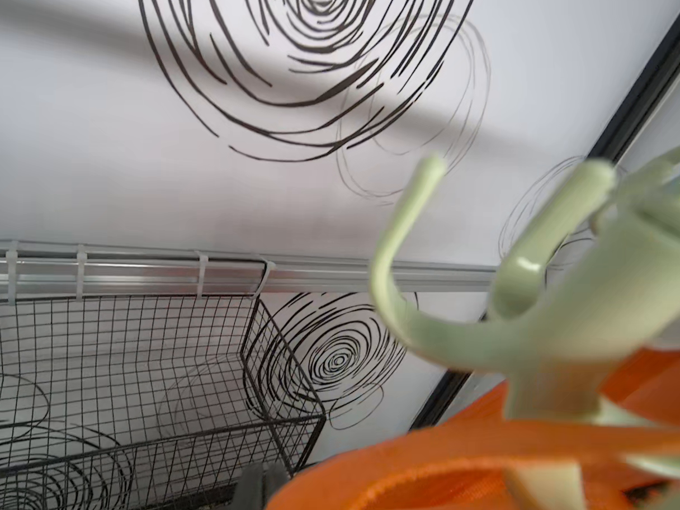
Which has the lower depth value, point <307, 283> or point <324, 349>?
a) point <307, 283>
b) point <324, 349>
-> a)
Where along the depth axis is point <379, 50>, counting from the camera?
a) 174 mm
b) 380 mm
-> b)
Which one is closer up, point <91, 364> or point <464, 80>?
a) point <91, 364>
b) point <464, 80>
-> a)
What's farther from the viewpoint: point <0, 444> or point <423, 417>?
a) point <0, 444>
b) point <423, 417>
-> b)
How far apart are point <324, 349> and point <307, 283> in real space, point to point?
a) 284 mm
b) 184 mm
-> b)
